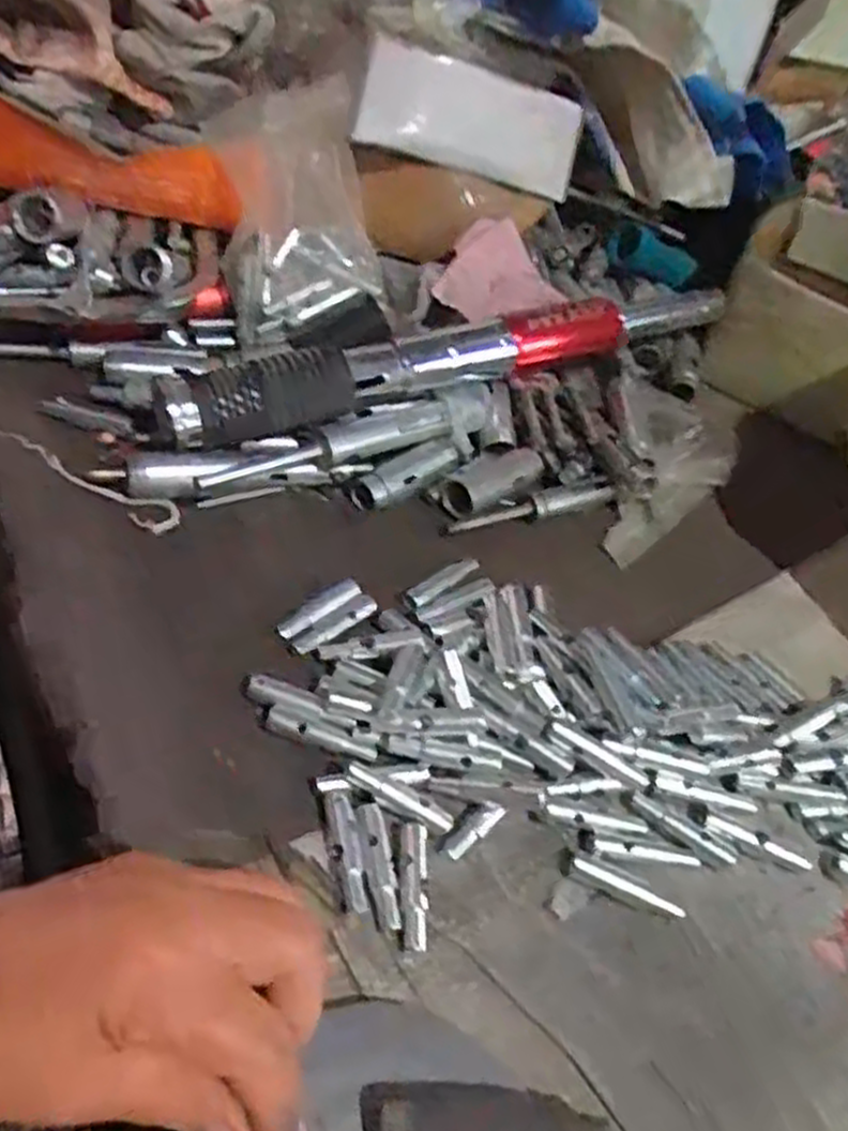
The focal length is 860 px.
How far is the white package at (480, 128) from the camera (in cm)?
55.1
